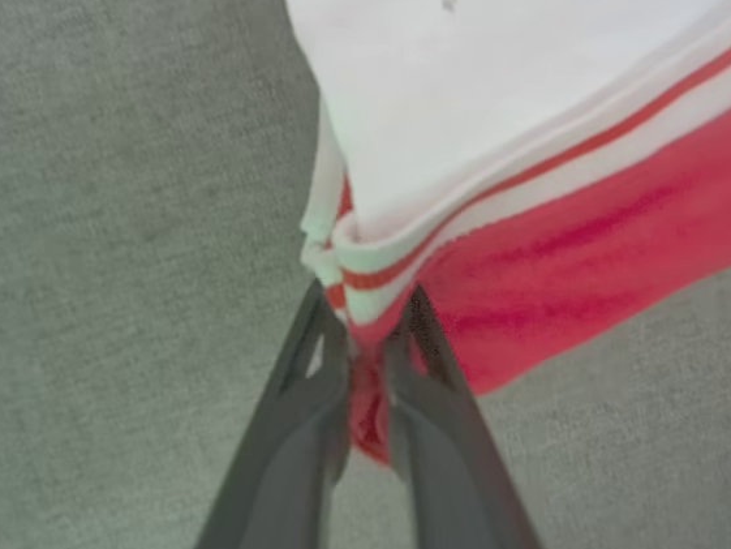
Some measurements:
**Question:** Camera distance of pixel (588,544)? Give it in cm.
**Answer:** 19 cm.

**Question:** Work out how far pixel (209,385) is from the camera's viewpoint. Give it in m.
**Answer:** 0.16 m.

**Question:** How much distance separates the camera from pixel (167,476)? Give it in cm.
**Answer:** 16 cm.

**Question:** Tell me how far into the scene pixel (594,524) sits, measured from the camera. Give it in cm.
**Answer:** 18 cm.

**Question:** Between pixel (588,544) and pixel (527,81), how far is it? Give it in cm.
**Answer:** 13 cm.

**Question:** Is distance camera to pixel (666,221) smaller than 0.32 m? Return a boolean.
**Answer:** True

